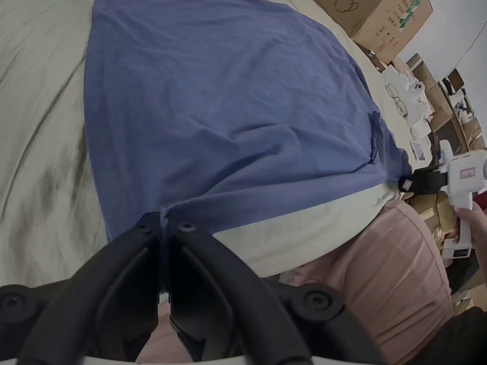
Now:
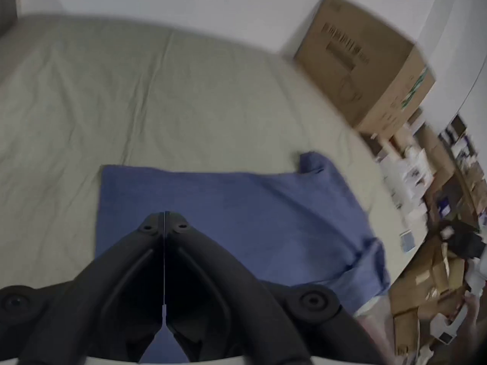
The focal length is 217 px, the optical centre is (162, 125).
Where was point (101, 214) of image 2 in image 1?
[89, 30]
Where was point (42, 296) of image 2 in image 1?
on the gripper
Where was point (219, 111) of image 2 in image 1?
out of view
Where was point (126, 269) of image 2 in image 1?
on the gripper
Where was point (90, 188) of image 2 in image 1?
[78, 13]
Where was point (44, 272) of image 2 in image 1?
[12, 87]
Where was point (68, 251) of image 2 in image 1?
[46, 62]
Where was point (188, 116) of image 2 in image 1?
out of view
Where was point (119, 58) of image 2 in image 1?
out of view
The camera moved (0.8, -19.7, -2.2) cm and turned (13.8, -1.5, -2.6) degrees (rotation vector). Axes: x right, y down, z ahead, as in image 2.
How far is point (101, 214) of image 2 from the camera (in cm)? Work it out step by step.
In image 1: (89, 30)
Lens distortion: too large to triangulate
Depth by eye ≈ 30.1 cm
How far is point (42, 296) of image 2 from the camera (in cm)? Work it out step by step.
In image 1: it moves with the camera, so can't triangulate
Depth by eye ≈ 5.0 cm
